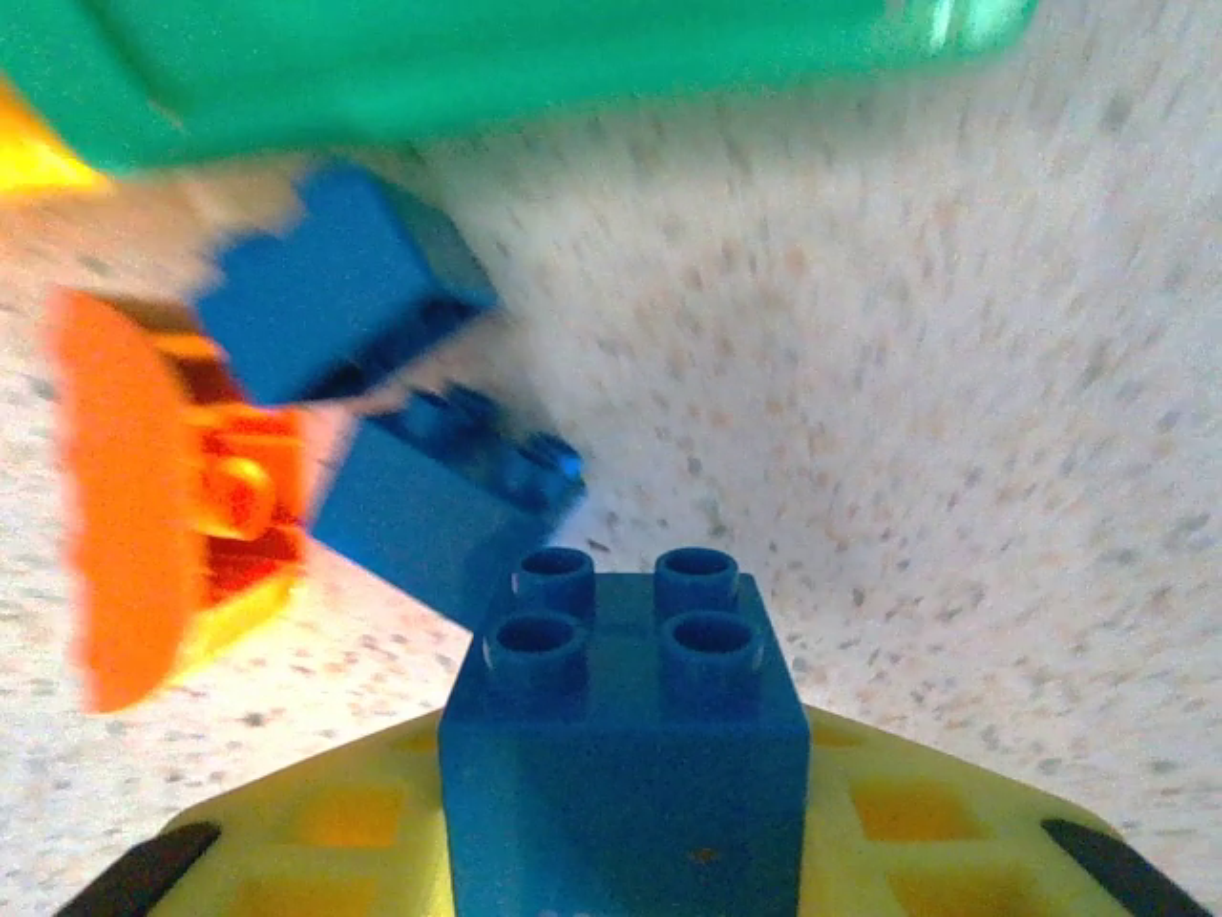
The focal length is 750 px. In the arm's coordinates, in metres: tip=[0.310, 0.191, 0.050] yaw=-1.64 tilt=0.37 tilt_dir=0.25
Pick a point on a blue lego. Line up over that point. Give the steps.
Blue lego: pixel (621, 709)
Spot straight below the gripper: (624, 743)
Error right in the image ≈ 0.003 m
Error up in the image ≈ 0.016 m
Image right, in the arm's axes = (cos(yaw), sin(yaw)) = (cos(-1.64), sin(-1.64)) = (-0.069, -0.998)
Image up, in the arm's axes = (-sin(yaw), cos(yaw)) = (0.998, -0.069)
Move = error right × image right + error up × image up = 0.003 × (-0.069, -0.998) + 0.016 × (0.998, -0.069) = (0.016, -0.004) m
Target = tip + move = (0.310, 0.191) + (0.016, -0.004) = (0.326, 0.187) m
Distance to move = √(0.016² + (-0.004)²) = 0.016 m
Lined up before moving (within 0.02 m)? 0.016 < 0.02, so yes
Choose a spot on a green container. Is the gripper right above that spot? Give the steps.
Green container: pixel (518, 65)
Spot straight below the gripper: (624, 743)
Error right in the image ≈ -0.012 m
Error up in the image ≈ 0.081 m
Image right, in the arm's axes = (cos(yaw), sin(yaw)) = (cos(-1.64), sin(-1.64)) = (-0.069, -0.998)
Image up, in the arm's axes = (-sin(yaw), cos(yaw)) = (0.998, -0.069)
Move = error right × image right + error up × image up = -0.012 × (-0.069, -0.998) + 0.081 × (0.998, -0.069) = (0.082, 0.006) m
Target = tip + move = (0.310, 0.191) + (0.082, 0.006) = (0.392, 0.197) m
Distance to move = √(0.082² + 0.006²) = 0.082 m
Lined up (within 0.02 m)? 0.082 ≥ 0.02, so no
